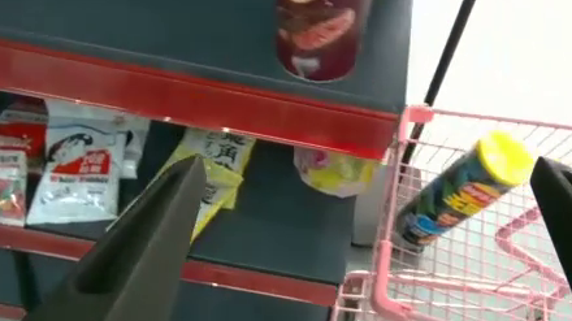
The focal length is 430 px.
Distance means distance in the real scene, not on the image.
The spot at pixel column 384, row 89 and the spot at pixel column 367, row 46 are 4.8 cm apart.
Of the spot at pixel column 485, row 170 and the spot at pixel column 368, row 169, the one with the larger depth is the spot at pixel column 368, row 169.
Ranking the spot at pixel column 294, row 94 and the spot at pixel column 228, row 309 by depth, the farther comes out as the spot at pixel column 228, row 309.
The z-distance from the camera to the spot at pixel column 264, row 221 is 72.5 cm.
